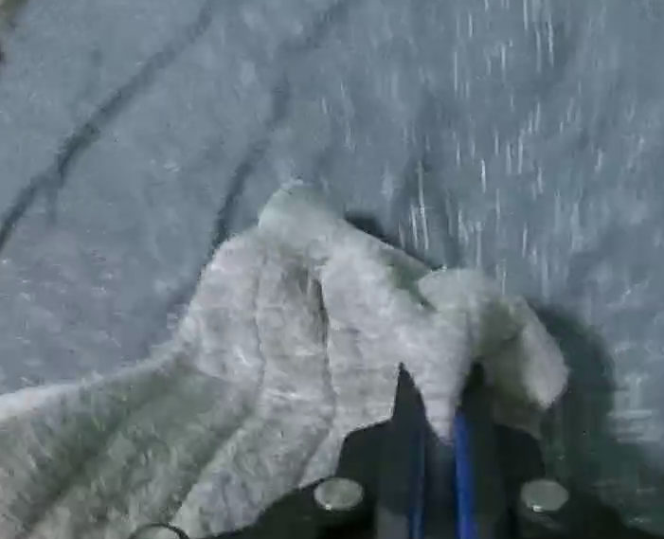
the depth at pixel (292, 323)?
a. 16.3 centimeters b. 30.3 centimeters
a. 16.3 centimeters
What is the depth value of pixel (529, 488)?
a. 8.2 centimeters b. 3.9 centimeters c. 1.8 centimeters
a. 8.2 centimeters
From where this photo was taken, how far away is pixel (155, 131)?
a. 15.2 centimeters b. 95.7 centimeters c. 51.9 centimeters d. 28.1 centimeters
d. 28.1 centimeters
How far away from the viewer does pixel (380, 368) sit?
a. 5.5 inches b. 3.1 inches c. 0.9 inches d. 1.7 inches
a. 5.5 inches
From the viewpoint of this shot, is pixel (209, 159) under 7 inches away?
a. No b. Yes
a. No
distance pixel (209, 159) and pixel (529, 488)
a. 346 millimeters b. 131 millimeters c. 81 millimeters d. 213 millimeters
d. 213 millimeters
